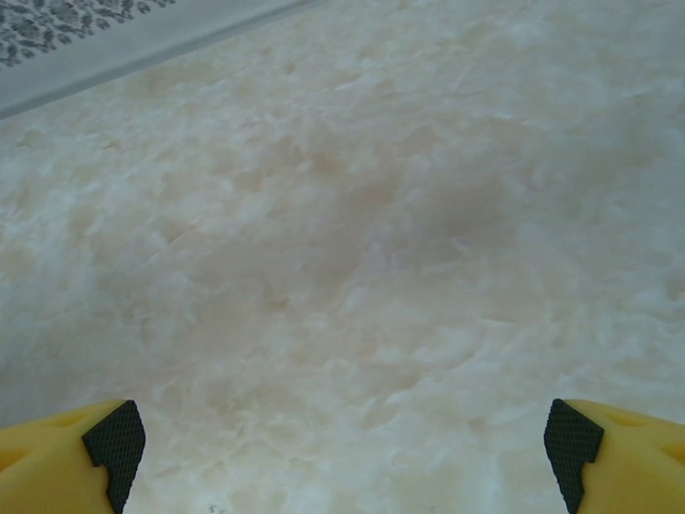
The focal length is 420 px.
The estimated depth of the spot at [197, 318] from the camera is 0.360 m.
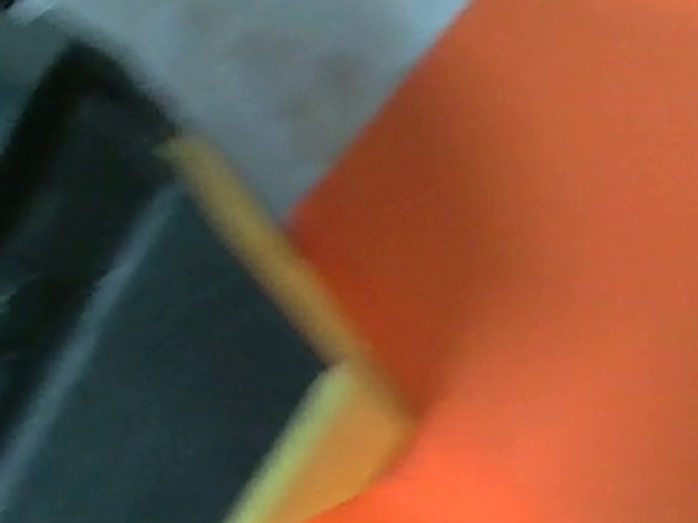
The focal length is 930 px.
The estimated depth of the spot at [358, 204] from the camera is 0.178 m.
